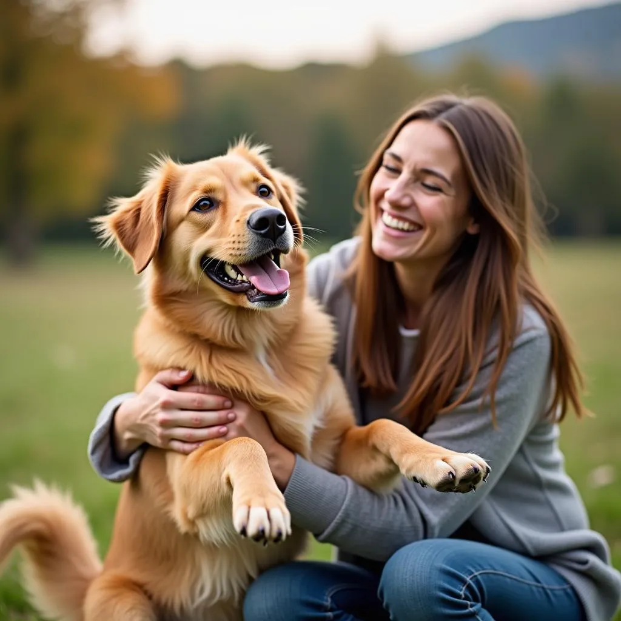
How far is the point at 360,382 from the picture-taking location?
3199 mm

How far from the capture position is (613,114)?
35.6 m

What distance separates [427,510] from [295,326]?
81 centimetres

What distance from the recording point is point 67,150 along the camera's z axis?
2952cm

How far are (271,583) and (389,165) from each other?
61.8 inches

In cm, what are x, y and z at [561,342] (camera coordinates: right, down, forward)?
(90, 12, 285)

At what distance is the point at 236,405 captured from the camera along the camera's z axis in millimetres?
2764

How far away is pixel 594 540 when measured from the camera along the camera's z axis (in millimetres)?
2840

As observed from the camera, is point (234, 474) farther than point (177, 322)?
No

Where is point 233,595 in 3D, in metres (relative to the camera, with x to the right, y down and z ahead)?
(-0.28, 1.02, 2.86)

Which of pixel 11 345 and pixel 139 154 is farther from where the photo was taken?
pixel 139 154

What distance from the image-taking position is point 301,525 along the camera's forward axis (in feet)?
8.86

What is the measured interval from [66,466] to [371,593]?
3.40 meters

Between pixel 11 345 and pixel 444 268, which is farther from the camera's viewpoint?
pixel 11 345

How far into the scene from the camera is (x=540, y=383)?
284 cm

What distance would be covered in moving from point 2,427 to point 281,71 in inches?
1271

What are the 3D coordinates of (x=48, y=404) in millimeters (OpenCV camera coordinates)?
(-2484, 887, 7578)

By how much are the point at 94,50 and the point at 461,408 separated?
30975 mm

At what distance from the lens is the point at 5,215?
98.5 ft

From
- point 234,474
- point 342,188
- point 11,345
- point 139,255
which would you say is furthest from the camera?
point 342,188

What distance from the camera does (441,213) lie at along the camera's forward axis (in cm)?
292

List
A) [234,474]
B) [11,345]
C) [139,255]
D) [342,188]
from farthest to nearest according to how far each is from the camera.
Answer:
[342,188]
[11,345]
[139,255]
[234,474]

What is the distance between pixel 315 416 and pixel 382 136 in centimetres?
128
